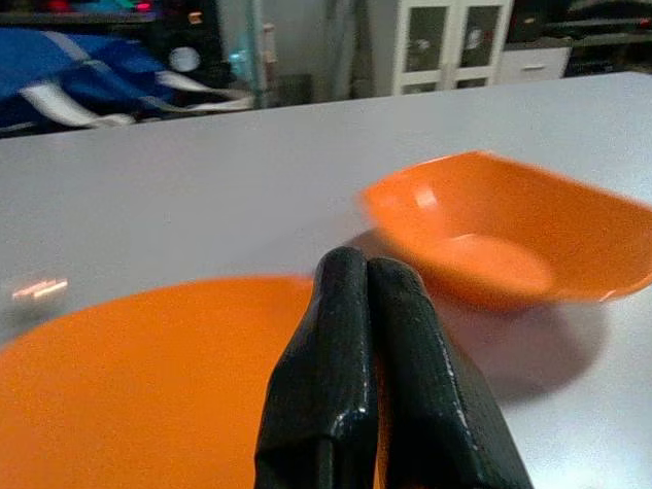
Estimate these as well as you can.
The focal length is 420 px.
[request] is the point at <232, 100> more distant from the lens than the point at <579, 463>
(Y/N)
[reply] Y.
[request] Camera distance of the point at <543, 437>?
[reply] It's 19.8cm away.
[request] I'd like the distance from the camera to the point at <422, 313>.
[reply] Maybe 7.2cm.
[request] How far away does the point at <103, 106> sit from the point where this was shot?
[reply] That's 70.2cm.
